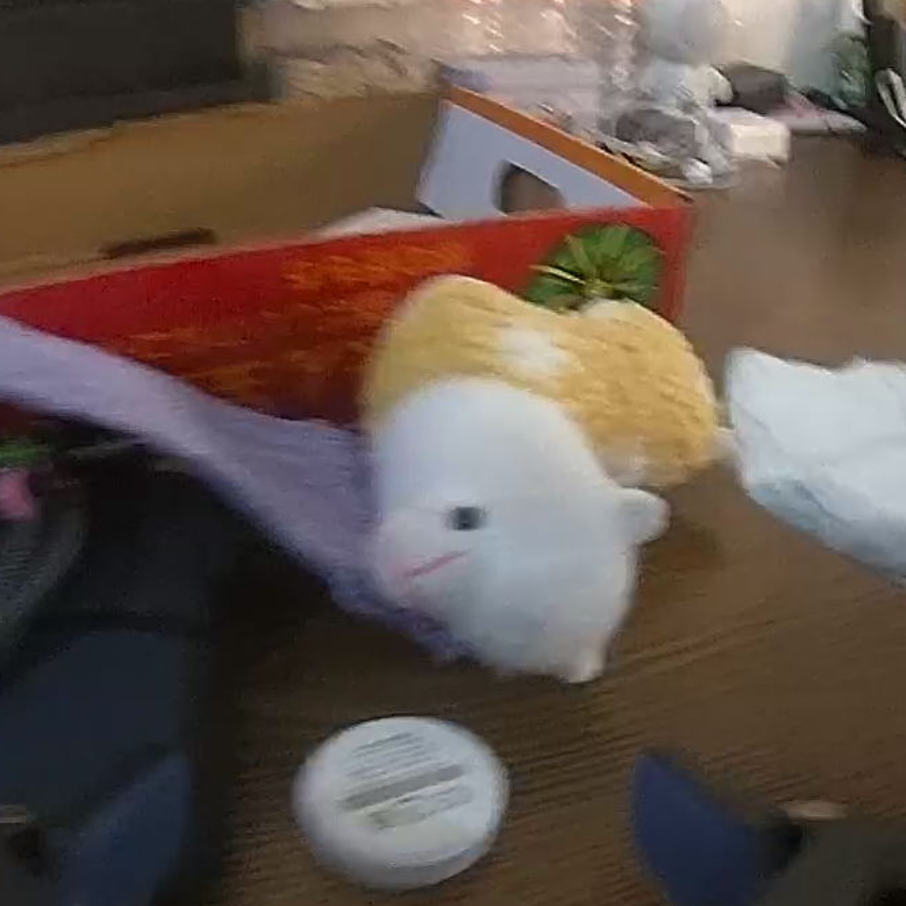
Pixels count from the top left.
Check whether the small white round tin at pixel (401, 801) measures more than 10 cm from side to side.
Answer: no
what's the real distance the small white round tin at pixel (401, 801) to the purple cloth at pixel (202, 438)
Measure in centimetres. Just the number.
Answer: 9.3
How far into the scene is the dark blue pouch at pixel (93, 697), counting from the camera? Measure in centimetres. Just the number.
Answer: 20.2
